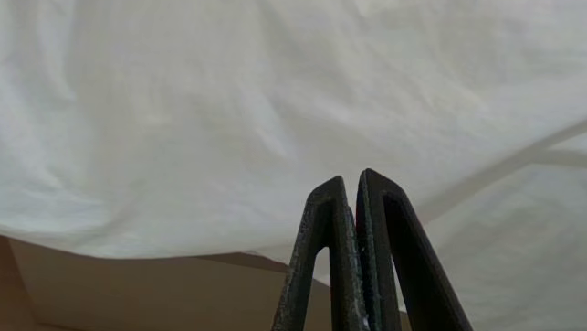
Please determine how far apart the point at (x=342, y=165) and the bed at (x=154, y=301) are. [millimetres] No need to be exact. 467 mm.
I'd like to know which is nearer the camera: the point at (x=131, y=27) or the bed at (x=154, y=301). The point at (x=131, y=27).
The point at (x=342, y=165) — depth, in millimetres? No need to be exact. 481 mm.
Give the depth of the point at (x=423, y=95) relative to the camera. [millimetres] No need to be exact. 470 mm.
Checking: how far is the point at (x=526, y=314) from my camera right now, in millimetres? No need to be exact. 531 mm.
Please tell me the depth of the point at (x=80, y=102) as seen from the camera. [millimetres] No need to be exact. 516 mm.
